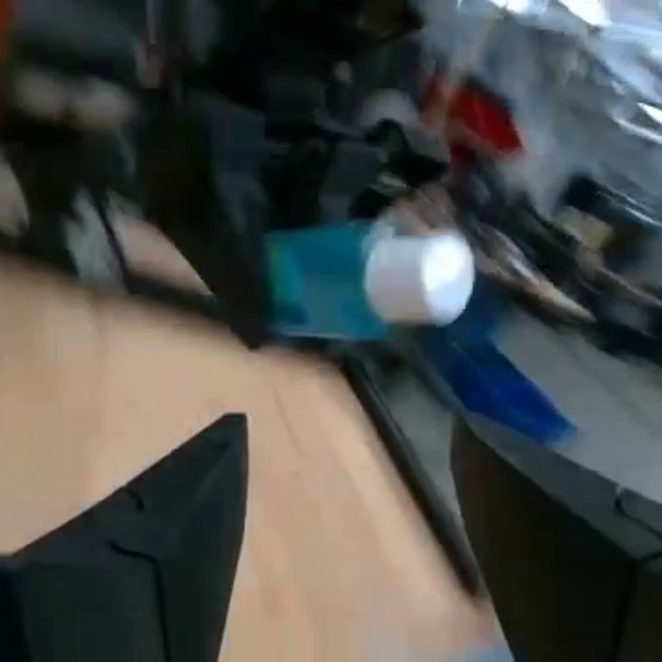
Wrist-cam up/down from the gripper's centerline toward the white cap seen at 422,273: up
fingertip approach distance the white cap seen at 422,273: 6.2 cm
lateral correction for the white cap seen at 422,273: right
